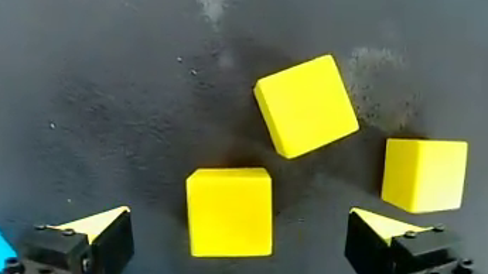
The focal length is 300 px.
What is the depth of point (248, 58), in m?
0.132
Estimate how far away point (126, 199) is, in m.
0.128
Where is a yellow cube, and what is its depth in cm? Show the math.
Pixel: (304, 102)
Edges: (291, 68), (321, 146)
Size in the image = sqrt((321 - 291)^2 + (146 - 68)^2) = 84 px
True size: about 2.9 cm
Depth = focal length * true size / size in the image = 300 * 2.9 / 84 = 10.4 cm
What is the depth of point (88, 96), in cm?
13.1
